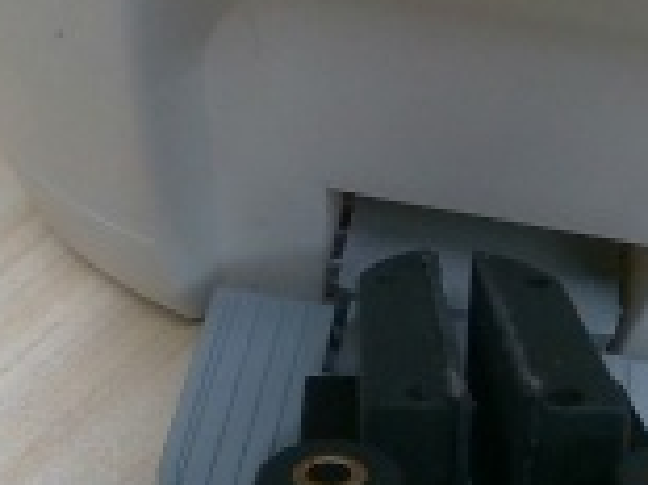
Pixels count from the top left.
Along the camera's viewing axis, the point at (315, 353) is 100 mm out.
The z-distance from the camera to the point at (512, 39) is 83 mm.
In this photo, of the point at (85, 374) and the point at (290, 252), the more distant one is the point at (85, 374).
